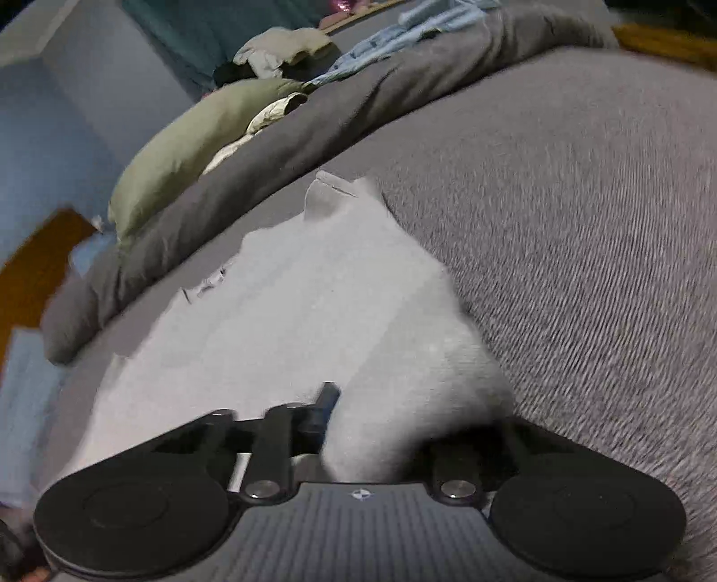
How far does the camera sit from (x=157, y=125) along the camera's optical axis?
1.96 metres

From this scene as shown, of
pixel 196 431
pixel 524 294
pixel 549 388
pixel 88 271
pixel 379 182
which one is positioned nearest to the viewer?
pixel 196 431

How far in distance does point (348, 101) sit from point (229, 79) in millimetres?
1927

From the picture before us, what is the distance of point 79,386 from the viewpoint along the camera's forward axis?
68.4 cm

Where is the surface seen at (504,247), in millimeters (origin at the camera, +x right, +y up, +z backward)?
(91, 43, -200)

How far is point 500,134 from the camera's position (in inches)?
12.11

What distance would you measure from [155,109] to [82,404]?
7.841 ft

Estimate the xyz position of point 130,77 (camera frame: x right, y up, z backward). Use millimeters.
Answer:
(-1777, 1819, -1615)

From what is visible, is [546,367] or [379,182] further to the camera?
[379,182]

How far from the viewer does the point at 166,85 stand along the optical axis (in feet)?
5.74

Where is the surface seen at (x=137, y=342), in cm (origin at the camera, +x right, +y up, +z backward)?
(-45.2, -5.6, -56.7)

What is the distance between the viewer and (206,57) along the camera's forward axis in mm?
1824

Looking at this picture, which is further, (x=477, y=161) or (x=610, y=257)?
(x=477, y=161)

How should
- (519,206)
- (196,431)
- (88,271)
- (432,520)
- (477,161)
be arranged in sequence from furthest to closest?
(88,271), (477,161), (519,206), (196,431), (432,520)

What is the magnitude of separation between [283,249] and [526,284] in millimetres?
279

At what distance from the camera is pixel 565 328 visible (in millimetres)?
142

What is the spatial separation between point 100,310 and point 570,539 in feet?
3.98

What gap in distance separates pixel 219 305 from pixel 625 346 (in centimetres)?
39.6

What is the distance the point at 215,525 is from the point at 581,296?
6.93 inches

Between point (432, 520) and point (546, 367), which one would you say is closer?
point (432, 520)

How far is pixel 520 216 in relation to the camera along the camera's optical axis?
21.1 cm

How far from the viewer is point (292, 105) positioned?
811 millimetres

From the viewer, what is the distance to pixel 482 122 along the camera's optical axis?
0.35 meters
